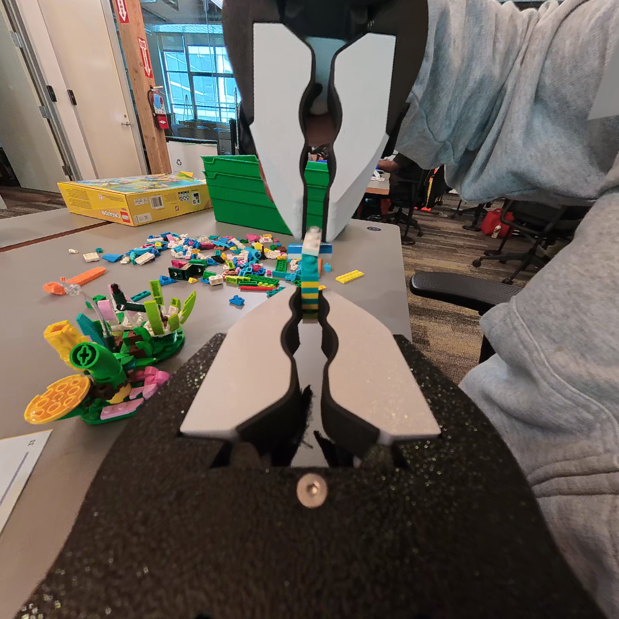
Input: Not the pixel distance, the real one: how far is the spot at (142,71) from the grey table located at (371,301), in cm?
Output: 390.4 cm
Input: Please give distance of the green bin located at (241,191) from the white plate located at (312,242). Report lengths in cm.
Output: 48.2 cm
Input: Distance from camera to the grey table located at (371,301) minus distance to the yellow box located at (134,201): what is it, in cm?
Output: -16.3 cm
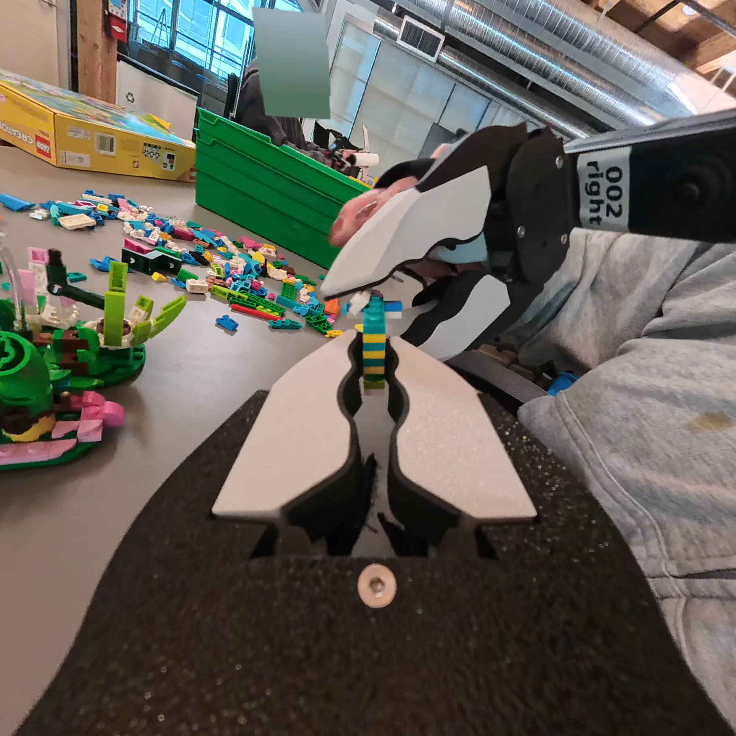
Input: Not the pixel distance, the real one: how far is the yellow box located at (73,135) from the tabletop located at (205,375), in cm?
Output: 43.5 cm
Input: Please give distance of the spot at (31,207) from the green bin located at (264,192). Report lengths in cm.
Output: 26.8 cm
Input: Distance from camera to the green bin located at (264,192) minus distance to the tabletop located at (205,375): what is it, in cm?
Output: 26.4 cm
